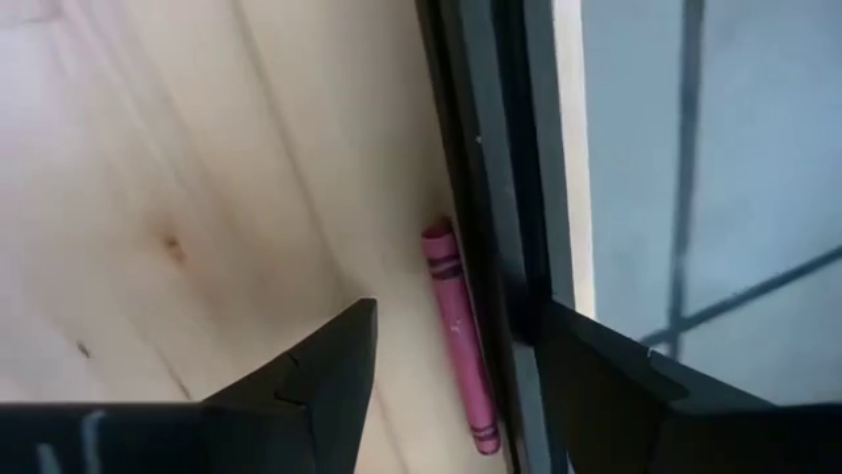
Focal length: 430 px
Prompt: Give me the fingertip distance to the pink crayon at <437, 237>.
A) 5.6 cm
B) 3.5 cm
C) 8.9 cm
D) 2.2 cm
Response: D)

